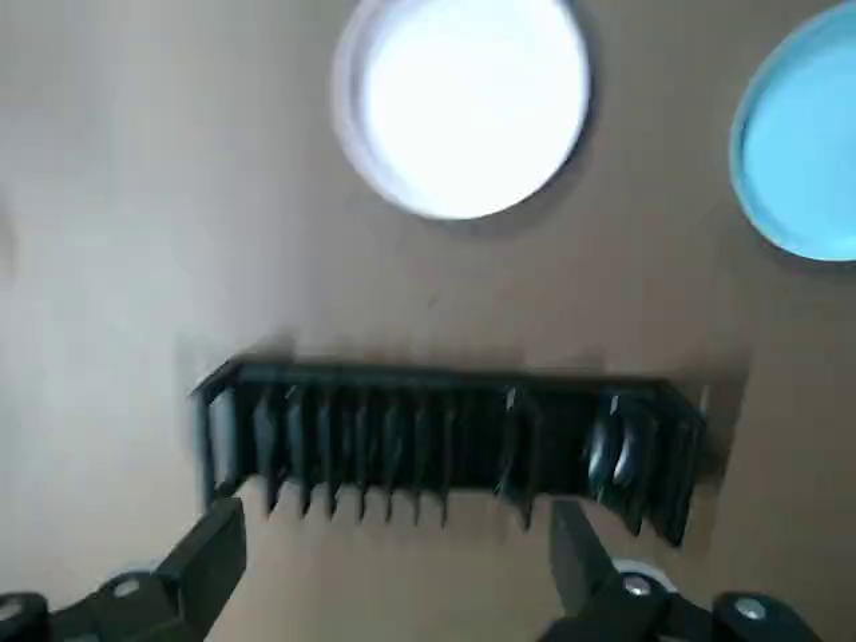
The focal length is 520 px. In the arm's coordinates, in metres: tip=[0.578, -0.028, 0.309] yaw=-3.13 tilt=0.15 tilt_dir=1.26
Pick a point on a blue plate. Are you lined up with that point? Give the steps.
Blue plate: at (795, 121)
Spot straight below the gripper: (437, 297)
Offset right in the picture ≈ 0.279 m
Offset up in the picture ≈ 0.140 m
Picture right, in the arm's axes = (cos(yaw), sin(yaw)) = (cos(-3.13), sin(-3.13)) = (-1.000, -0.012)
Picture up, in the arm's axes = (-sin(yaw), cos(yaw)) = (0.012, -1.000)
Move = offset right · picture right + offset up · picture up = 0.279 · (-1.000, -0.012) + 0.140 · (0.012, -1.000) = (-0.277, -0.143) m
Target = tip + move = (0.578, -0.028) + (-0.277, -0.143) = (0.301, -0.171) m
Length of the move = √((-0.277)² + (-0.143)²) = 0.312 m
Lined up (within 0.02 m)? 0.312 ≥ 0.02, so no
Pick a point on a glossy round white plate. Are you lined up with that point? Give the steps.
Glossy round white plate: at (462, 94)
Spot straight below the gripper: (437, 297)
Offset right in the picture ≈ 0.022 m
Offset up in the picture ≈ 0.164 m
Picture right, in the arm's axes = (cos(yaw), sin(yaw)) = (cos(-3.13), sin(-3.13)) = (-1.000, -0.012)
Picture up, in the arm's axes = (-sin(yaw), cos(yaw)) = (0.012, -1.000)
Move = offset right · picture right + offset up · picture up = 0.022 · (-1.000, -0.012) + 0.164 · (0.012, -1.000) = (-0.020, -0.164) m
Target = tip + move = (0.578, -0.028) + (-0.020, -0.164) = (0.558, -0.192) m
Length of the move = √((-0.020)² + (-0.164)²) = 0.165 m
Lined up (within 0.02 m)? 0.165 ≥ 0.02, so no
